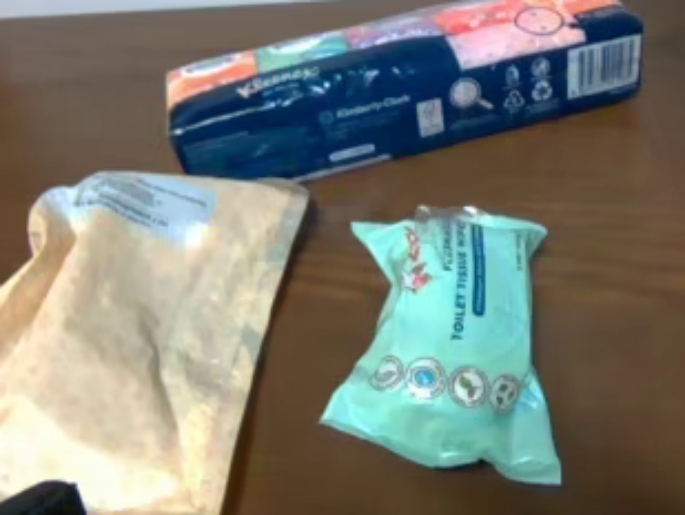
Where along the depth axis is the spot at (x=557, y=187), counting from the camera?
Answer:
37.3 centimetres.
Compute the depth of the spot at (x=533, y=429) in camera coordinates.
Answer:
24.5 centimetres.
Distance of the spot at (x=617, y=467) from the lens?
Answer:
24.6 centimetres.
